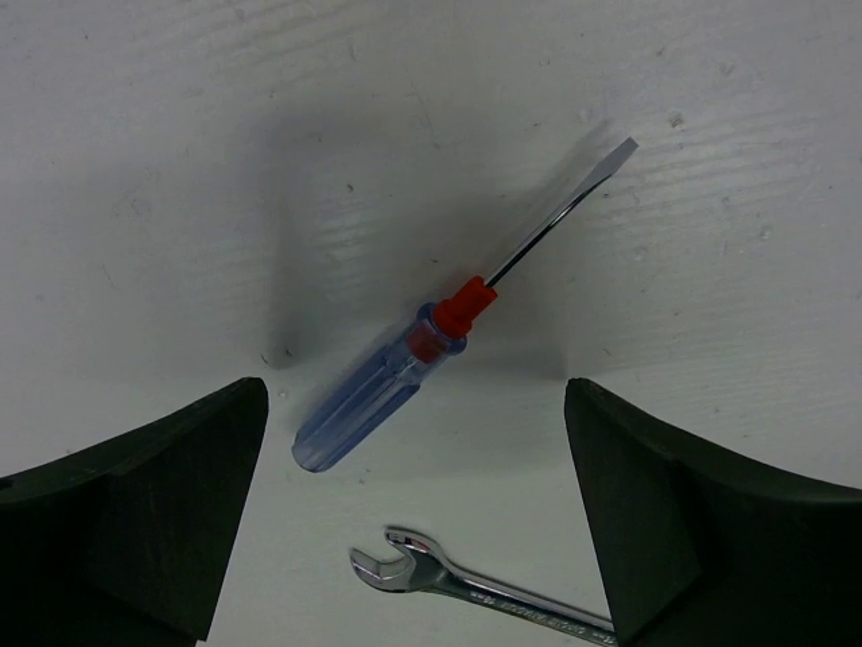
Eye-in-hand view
How far does the screwdriver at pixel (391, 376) lie from the point of view of this shot? Roughly is fine. about 14 centimetres
